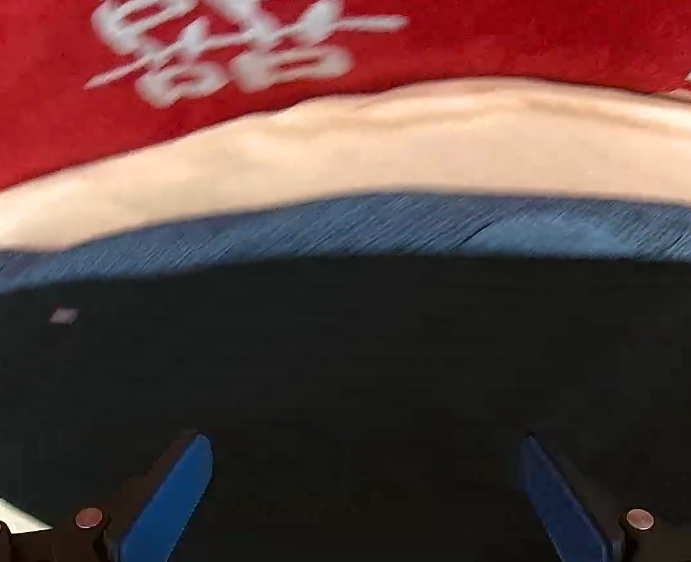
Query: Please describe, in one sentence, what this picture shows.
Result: The picture shows a slightly blurred view of red material with a pale character-like design, cream cloth, a strip of blue textured material and a large black area, with two blue-padded gripper fingers at the bottom.
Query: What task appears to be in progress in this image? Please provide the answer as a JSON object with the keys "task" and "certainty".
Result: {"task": "possibly handling or arranging layers of fabric", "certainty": "low"}
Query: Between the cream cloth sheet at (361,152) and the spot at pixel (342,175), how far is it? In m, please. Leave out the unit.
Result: 0.021
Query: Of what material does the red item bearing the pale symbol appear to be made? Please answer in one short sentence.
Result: It appears to be made of fabric.
